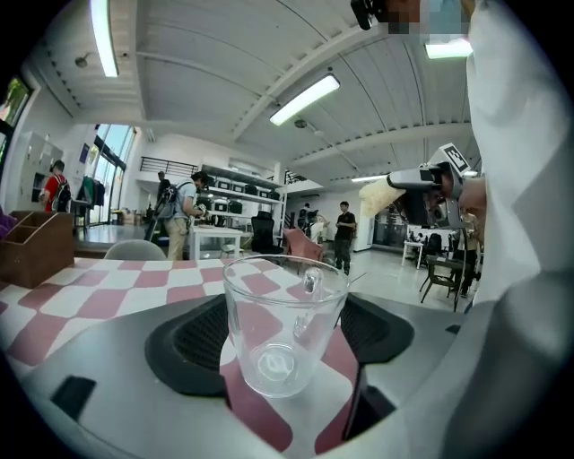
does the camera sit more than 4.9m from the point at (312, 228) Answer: No
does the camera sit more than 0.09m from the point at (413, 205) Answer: Yes
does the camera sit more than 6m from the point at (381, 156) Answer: No
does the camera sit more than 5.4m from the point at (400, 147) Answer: No
